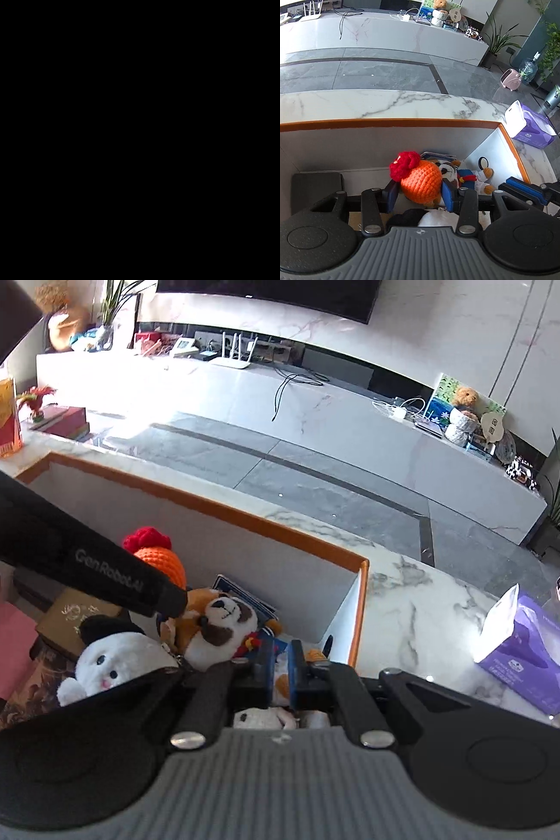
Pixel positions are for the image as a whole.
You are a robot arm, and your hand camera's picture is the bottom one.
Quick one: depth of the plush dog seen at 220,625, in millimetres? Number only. 216
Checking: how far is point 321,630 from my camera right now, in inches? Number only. 10.6
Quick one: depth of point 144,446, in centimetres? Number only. 130.4
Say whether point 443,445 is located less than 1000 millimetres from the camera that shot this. No
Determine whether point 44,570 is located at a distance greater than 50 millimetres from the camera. Yes
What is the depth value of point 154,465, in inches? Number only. 17.9
